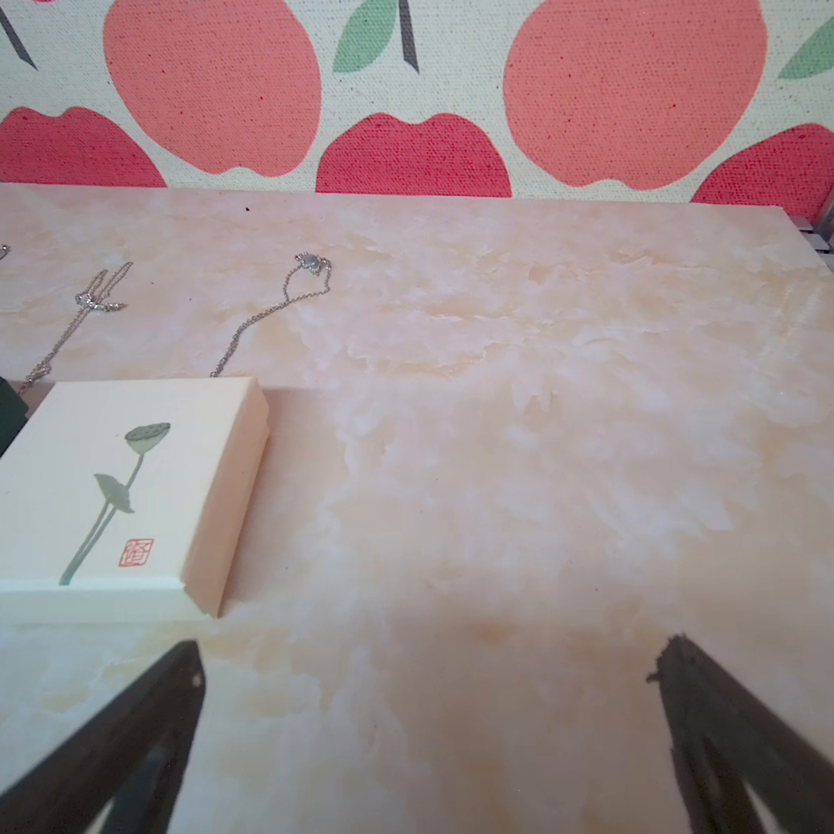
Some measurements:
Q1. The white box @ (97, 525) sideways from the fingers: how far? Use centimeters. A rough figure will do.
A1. left 11

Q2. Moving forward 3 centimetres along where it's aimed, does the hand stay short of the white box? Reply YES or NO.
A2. YES

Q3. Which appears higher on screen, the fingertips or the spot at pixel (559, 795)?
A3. the fingertips

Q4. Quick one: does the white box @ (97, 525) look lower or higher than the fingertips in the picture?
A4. higher

